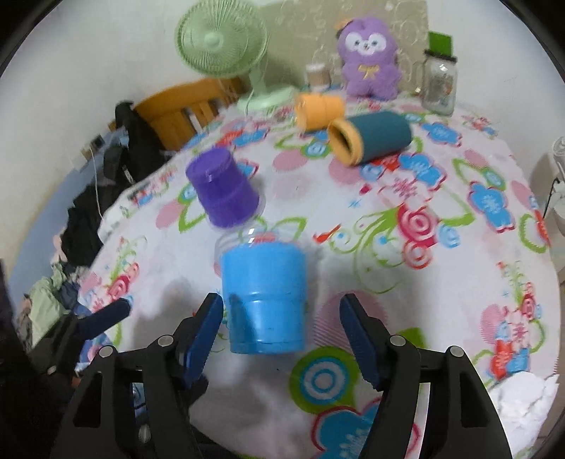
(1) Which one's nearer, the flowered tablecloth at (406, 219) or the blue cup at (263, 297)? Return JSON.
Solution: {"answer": "blue cup"}
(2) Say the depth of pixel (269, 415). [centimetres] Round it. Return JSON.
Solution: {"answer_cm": 13}
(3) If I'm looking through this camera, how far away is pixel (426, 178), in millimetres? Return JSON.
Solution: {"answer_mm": 218}
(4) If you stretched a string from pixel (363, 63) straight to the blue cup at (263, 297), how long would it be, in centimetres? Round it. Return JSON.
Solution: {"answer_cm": 49}
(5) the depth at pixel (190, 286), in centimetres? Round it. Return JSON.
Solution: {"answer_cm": 22}
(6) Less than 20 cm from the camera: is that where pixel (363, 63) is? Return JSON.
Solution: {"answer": false}
